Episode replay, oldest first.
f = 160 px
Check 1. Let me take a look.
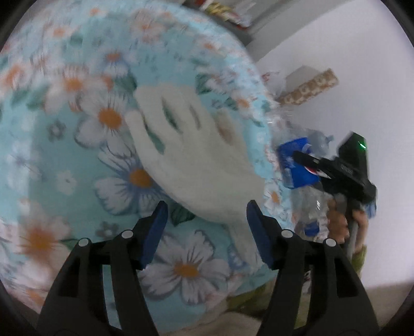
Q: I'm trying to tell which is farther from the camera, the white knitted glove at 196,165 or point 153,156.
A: Probably the white knitted glove at 196,165.
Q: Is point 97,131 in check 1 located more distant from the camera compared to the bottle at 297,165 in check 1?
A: No
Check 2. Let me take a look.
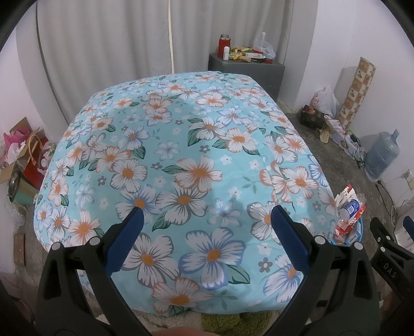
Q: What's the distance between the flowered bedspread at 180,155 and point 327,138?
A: Best guess: 1280 mm.
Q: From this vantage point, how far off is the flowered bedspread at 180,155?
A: It's roughly 256 mm from the lens.
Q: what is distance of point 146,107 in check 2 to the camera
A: Its depth is about 350 mm.
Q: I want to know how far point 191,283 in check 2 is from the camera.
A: Its depth is about 132 mm.
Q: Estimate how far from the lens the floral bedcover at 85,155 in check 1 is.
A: Estimated at 102 mm.
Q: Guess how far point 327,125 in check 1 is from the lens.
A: Depth: 1199 mm.
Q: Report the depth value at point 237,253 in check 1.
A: Around 145 mm.
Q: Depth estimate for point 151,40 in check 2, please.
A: About 791 mm.
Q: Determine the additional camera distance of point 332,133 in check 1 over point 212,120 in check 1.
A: Approximately 989 mm.
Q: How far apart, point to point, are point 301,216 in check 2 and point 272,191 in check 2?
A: 60 mm
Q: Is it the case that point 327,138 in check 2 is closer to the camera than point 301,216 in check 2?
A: No
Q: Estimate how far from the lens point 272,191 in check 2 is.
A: Roughly 218 mm from the viewpoint.
